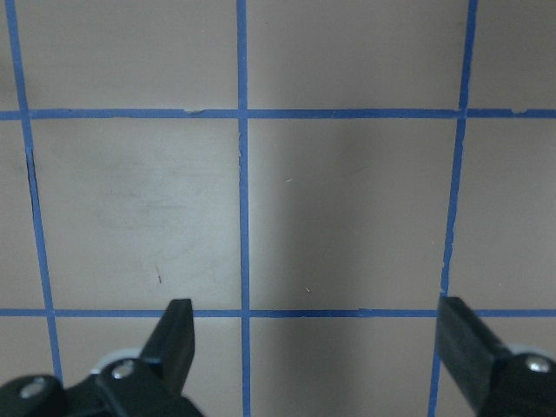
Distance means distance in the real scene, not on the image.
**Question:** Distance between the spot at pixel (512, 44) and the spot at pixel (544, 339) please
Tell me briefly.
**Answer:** ~0.355 m

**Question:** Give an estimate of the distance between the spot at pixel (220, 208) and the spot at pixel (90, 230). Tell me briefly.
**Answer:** Straight line: 0.154 m.

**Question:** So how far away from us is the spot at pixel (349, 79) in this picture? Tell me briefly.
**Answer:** Somewhere near 0.435 m.

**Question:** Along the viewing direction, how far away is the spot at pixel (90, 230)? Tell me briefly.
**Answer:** Close to 0.473 m.

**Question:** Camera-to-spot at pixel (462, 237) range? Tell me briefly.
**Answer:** That's 0.475 m.

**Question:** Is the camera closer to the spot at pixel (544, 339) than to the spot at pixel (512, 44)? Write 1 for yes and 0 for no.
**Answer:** 0

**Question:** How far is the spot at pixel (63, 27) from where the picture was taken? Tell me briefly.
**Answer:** Maybe 0.423 m.

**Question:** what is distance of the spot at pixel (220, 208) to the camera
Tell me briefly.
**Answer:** Its depth is about 0.467 m.

